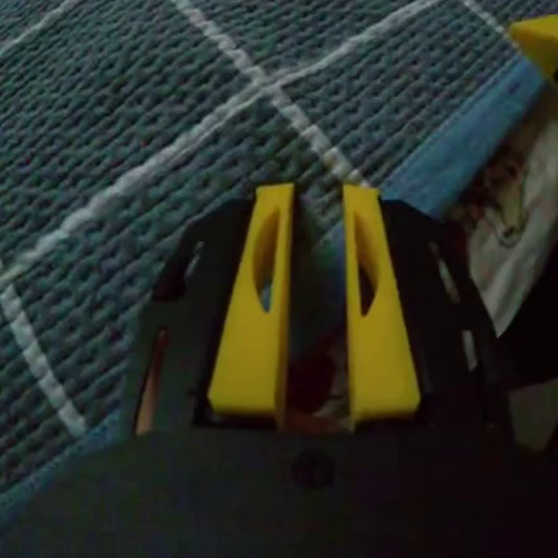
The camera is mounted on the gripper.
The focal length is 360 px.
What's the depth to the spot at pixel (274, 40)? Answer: The depth is 8.0 in.
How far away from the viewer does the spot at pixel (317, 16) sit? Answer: I'd say 8.3 in.
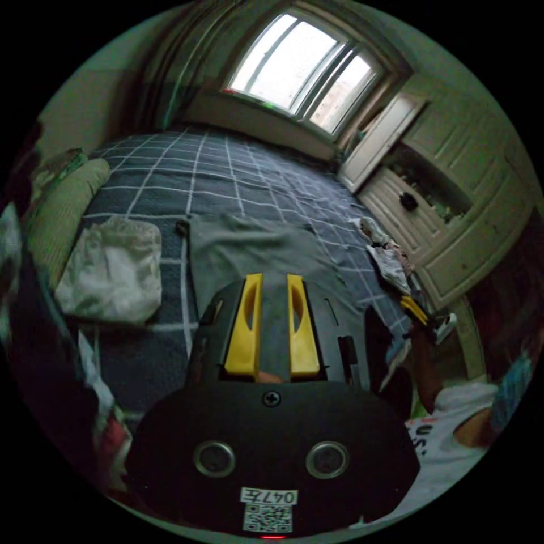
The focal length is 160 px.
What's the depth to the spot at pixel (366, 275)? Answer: The depth is 32.4 in.
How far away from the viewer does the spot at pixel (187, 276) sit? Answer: I'd say 13.9 in.
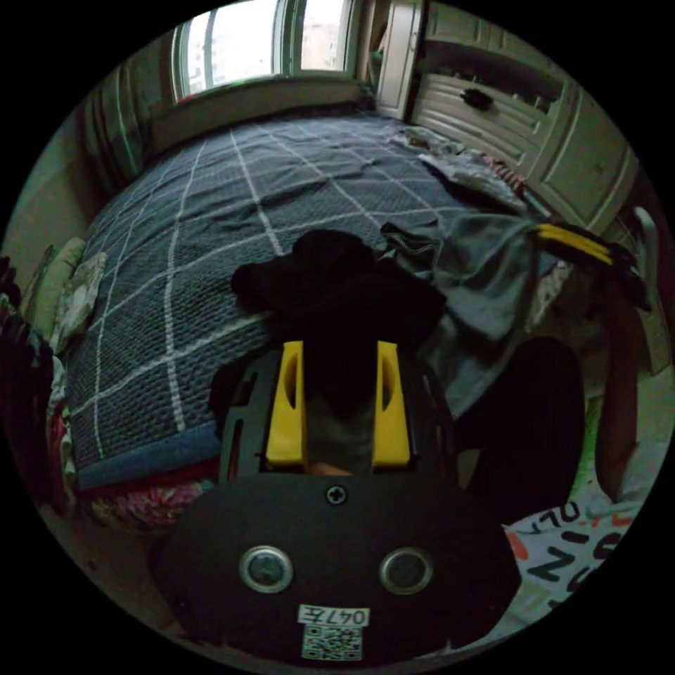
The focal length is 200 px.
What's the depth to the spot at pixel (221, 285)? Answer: The depth is 10.1 in.
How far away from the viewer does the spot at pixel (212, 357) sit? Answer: I'd say 8.6 in.
